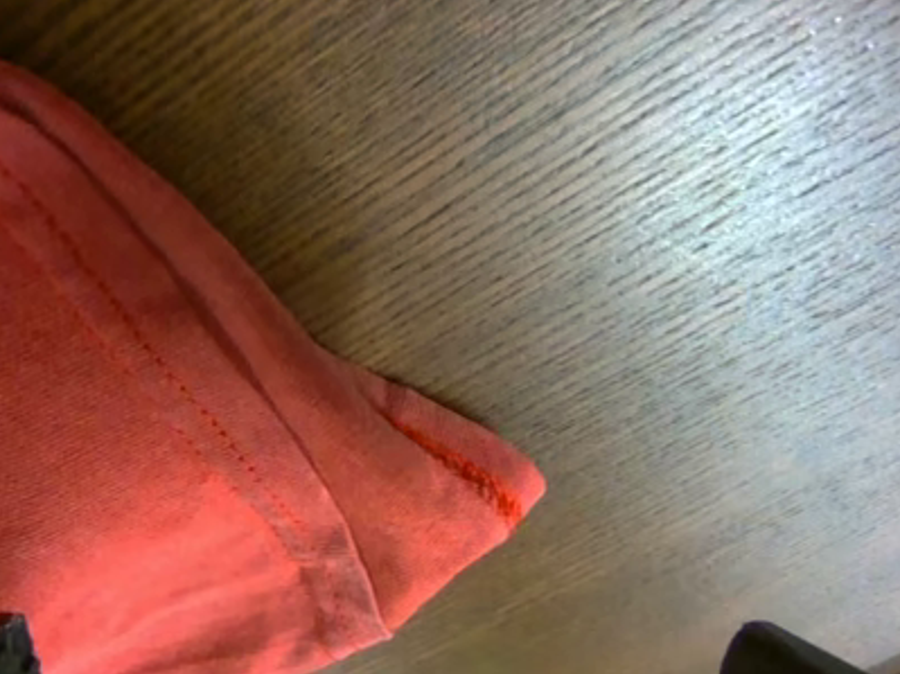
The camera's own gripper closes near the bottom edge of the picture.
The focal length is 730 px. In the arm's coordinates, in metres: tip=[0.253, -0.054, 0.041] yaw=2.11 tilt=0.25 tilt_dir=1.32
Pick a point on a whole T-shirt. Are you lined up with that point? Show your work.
Whole T-shirt: at (12, 413)
Spot straight below the gripper: (333, 434)
Error right in the picture ≈ -0.054 m
Error up in the picture ≈ 0.010 m
Picture right, in the arm's axes = (cos(yaw), sin(yaw)) = (cos(2.11), sin(2.11)) = (-0.513, 0.858)
Picture up, in the arm's axes = (-sin(yaw), cos(yaw)) = (-0.858, -0.513)
Move = error right × picture right + error up × picture up = -0.054 × (-0.513, 0.858) + 0.010 × (-0.858, -0.513) = (0.019, -0.051) m
Goal = tip + move = (0.253, -0.054) + (0.019, -0.051) = (0.272, -0.105) m
Distance to move = √(0.019² + (-0.051)²) = 0.054 m
Lined up (within 0.02 m)? 0.054 ≥ 0.02, so no
